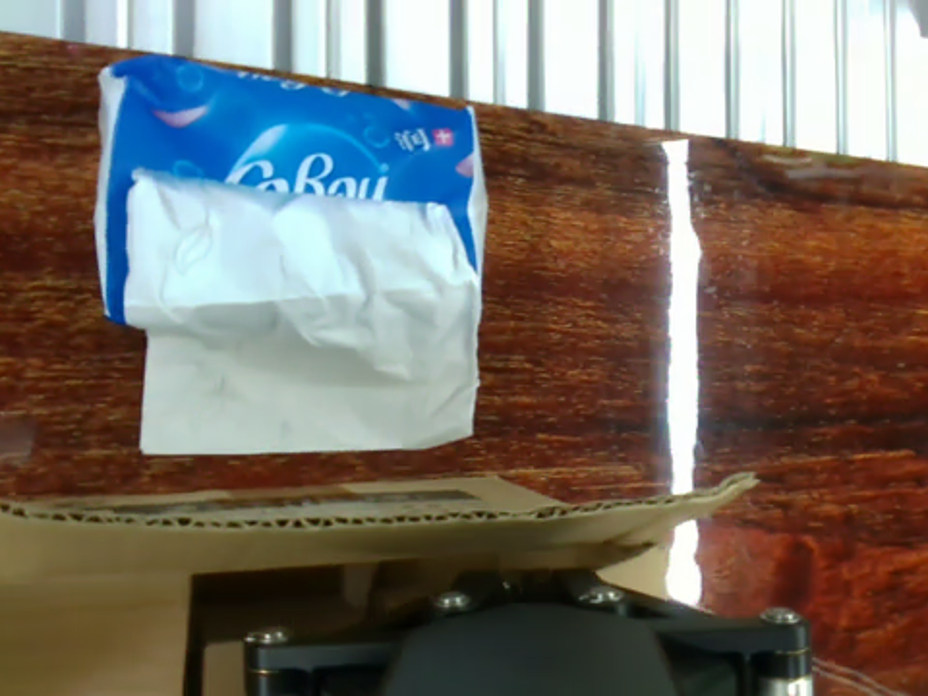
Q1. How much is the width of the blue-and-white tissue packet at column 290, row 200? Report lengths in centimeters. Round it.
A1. 14 centimeters.

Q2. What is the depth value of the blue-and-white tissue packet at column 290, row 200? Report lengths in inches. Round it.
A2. 13 inches.

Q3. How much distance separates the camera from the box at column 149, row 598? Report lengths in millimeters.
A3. 290 millimeters.

